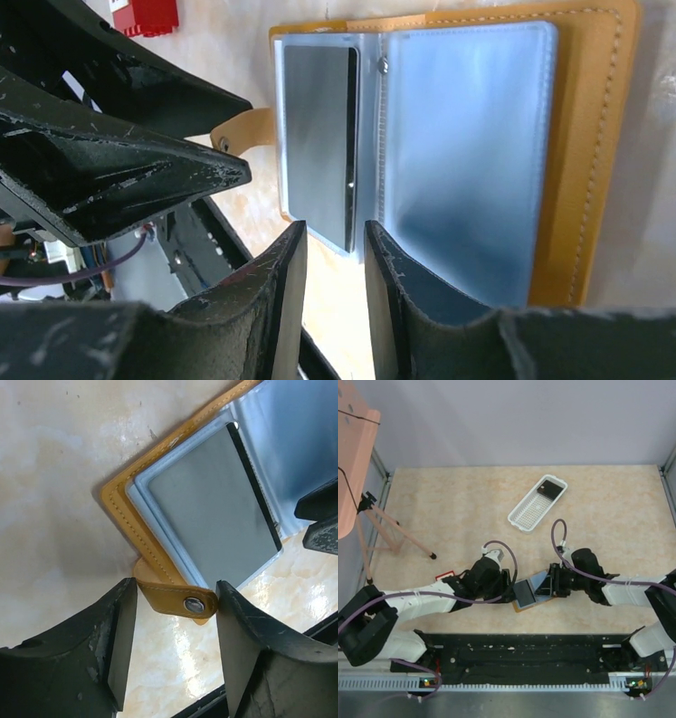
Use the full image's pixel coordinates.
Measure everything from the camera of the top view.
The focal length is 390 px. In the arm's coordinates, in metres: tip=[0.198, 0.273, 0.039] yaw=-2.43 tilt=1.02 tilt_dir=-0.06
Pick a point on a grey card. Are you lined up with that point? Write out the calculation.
Grey card: pixel (318, 145)
Where the gripper would land if it went straight down: (361, 220)
Error right in the picture ≈ -0.027 m
Error up in the picture ≈ 0.027 m
Picture right, in the arm's axes = (cos(yaw), sin(yaw)) = (cos(-2.43), sin(-2.43)) = (-0.757, -0.653)
Picture up, in the arm's axes = (-sin(yaw), cos(yaw)) = (0.653, -0.757)
Move = error right × picture right + error up × picture up = -0.027 × (-0.757, -0.653) + 0.027 × (0.653, -0.757) = (0.038, -0.003) m
New position = tip + move = (0.198, 0.273) + (0.038, -0.003) = (0.236, 0.270) m
Distance to move = √(0.038² + (-0.003)²) = 0.038 m
Lined up (within 0.02 m)? 0.038 ≥ 0.02, so no
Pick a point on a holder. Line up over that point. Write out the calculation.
Holder: pixel (591, 136)
Where the gripper would land if it went straight down: (361, 220)
Error right in the picture ≈ 0.076 m
Error up in the picture ≈ 0.042 m
Picture right, in the arm's axes = (cos(yaw), sin(yaw)) = (cos(-2.43), sin(-2.43)) = (-0.757, -0.653)
Picture up, in the arm's axes = (-sin(yaw), cos(yaw)) = (0.653, -0.757)
Move = error right × picture right + error up × picture up = 0.076 × (-0.757, -0.653) + 0.042 × (0.653, -0.757) = (-0.030, -0.081) m
New position = tip + move = (0.198, 0.273) + (-0.030, -0.081) = (0.168, 0.192) m
Distance to move = √((-0.030)² + (-0.081)²) = 0.086 m
Already lined up (within 0.02 m)? 0.086 ≥ 0.02, so no
